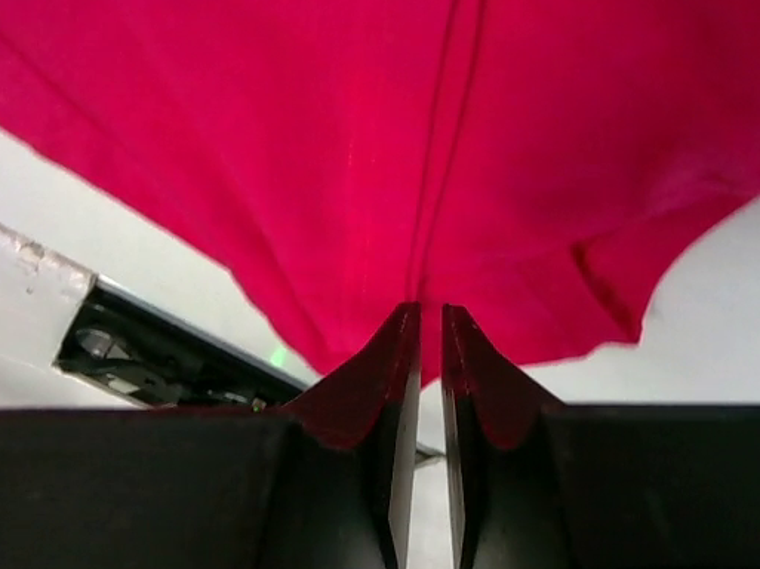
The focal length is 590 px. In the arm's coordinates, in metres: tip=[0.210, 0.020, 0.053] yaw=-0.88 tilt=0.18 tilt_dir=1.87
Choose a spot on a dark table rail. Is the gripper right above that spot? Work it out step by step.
Dark table rail: pixel (123, 340)
Spot straight below the gripper: (453, 204)
Error right in the image ~ -0.165 m
Error up in the image ~ -0.117 m
Image right, in the arm's axes = (cos(yaw), sin(yaw)) = (cos(-0.88), sin(-0.88)) = (0.637, -0.771)
Image up, in the arm's axes = (-sin(yaw), cos(yaw)) = (0.771, 0.637)
Move = error right * image right + error up * image up = -0.165 * (0.637, -0.771) + (-0.117) * (0.771, 0.637) = (-0.195, 0.053) m
Goal = tip + move = (0.210, 0.020) + (-0.195, 0.053) = (0.015, 0.073) m
Length of the move = sqrt((-0.195)**2 + 0.053**2) = 0.202 m
Lined up (within 0.02 m)? 0.202 >= 0.02, so no
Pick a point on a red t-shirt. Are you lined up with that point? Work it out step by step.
Red t-shirt: pixel (449, 73)
Spot straight below the gripper: (453, 204)
Error right in the image ~ -0.001 m
Error up in the image ~ 0.045 m
Image right, in the arm's axes = (cos(yaw), sin(yaw)) = (cos(-0.88), sin(-0.88)) = (0.637, -0.771)
Image up, in the arm's axes = (-sin(yaw), cos(yaw)) = (0.771, 0.637)
Move = error right * image right + error up * image up = -0.001 * (0.637, -0.771) + 0.045 * (0.771, 0.637) = (0.034, 0.029) m
Goal = tip + move = (0.210, 0.020) + (0.034, 0.029) = (0.244, 0.049) m
Length of the move = sqrt(0.034**2 + 0.029**2) = 0.045 m
Lined up (within 0.02 m)? 0.045 >= 0.02, so no
